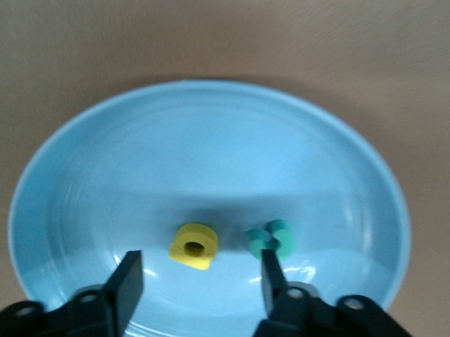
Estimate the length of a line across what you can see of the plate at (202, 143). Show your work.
Real span ≈ 18.1 cm
Opposite edges: (10, 208), (406, 208)
Apparent span = 406 - 10 = 396 px
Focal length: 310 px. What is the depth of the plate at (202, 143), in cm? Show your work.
Distance = focal length · real span / apparent span = 310 · 18.1 / 396 = 14.2 cm
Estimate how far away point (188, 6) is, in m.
0.131
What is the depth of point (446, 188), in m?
0.167
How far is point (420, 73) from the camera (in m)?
0.142
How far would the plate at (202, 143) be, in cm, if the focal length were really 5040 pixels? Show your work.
Distance = focal length · real span / apparent span = 5040 · 18.1 / 396 = 230.4 cm
